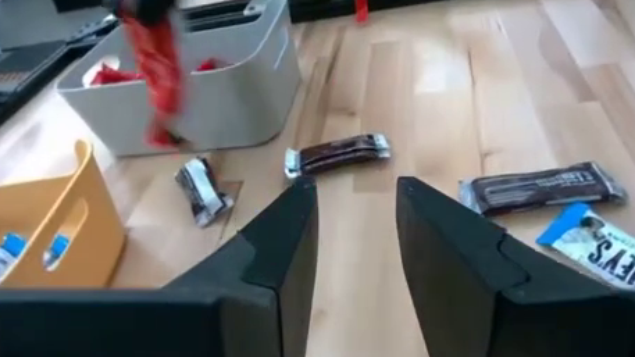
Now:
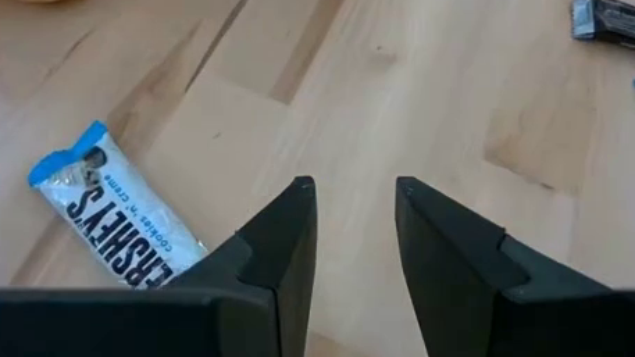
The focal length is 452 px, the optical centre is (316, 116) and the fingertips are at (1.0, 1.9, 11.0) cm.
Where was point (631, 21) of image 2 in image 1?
[510, 190]
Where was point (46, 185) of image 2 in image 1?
out of view
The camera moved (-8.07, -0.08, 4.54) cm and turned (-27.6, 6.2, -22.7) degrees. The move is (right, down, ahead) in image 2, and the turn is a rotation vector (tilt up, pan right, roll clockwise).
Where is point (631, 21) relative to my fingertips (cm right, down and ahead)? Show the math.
Match in image 1: (510, 190)
Lens distortion: small
With the camera's turn undone = (510, 190) rotated by (27.6, -6.2, 22.7) degrees = (456, 33)
Parallax in x = 456 − 631 = -175 px
Pixels from centre = 456 − 316 = 140 px
Depth = (focal length × move right − pixels from centre × move ahead) / parallax = (452 × (-8.07) − 140 × 4.54) / (-175) = (-3647.64 − 635.6) / (-175) = -4283.24 / (-175) = 24.5 cm
Right of the camera ≈ 17.3 cm
Down from the camera ≈ -5.2 cm
Offset = (right, down, depth) − fingertips = (17.3, -5.2, 24.5) − (1.0, 1.9, 11.0) = (16.3, -7.1, 13.5) cm
Between the fingers? no
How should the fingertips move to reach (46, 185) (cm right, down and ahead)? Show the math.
Match in image 1: out of view, so can't triangulate
Depth by eye ≈ 16.1 cm
Right of the camera = (x − centre x) × depth / focal length = (46 − 316) × 16.1 / 452 = -9.6 cm
Down from the camera = (y − centre y) × depth / focal length = (185 − 116) × 16.1 / 452 = 2.5 cm
Offset = (right, down, depth) − fingertips = (-9.6, 2.5, 16.1) − (1.0, 1.9, 11.0) = (-10.6, 0.6, 5.1) cm
Between the fingers? no
